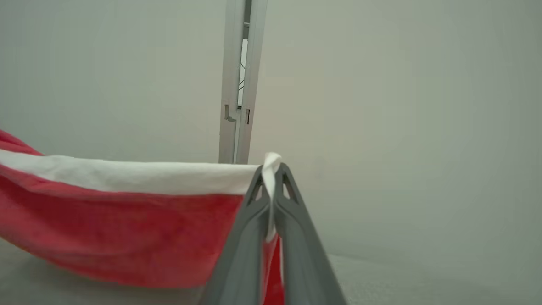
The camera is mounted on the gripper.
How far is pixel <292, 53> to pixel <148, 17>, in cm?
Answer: About 33.1 centimeters.
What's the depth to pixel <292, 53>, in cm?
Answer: About 47.6 centimeters.
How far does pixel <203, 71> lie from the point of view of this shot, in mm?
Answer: About 512 millimeters.
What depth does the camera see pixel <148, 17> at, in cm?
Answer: About 48.6 centimeters.
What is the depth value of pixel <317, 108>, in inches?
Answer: About 19.9 inches.
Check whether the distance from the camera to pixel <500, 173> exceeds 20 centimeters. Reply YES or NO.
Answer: YES.
